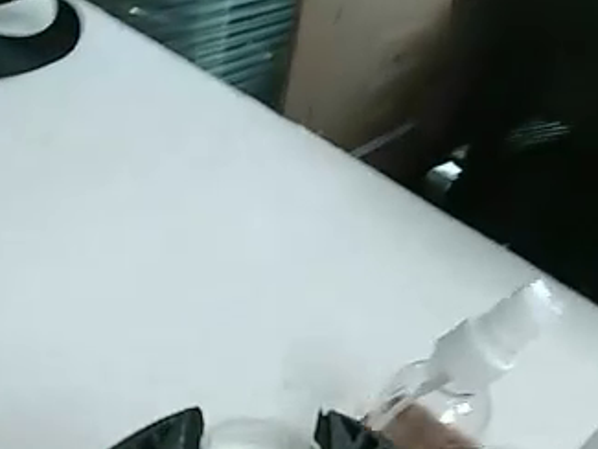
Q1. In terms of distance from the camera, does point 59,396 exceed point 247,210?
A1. No.

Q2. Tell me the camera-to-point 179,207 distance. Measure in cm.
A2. 54.4 cm.

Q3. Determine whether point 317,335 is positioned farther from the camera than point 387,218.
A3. No.

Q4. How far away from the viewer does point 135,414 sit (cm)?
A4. 39.9 cm.

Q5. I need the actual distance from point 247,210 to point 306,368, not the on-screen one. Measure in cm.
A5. 14.4 cm.

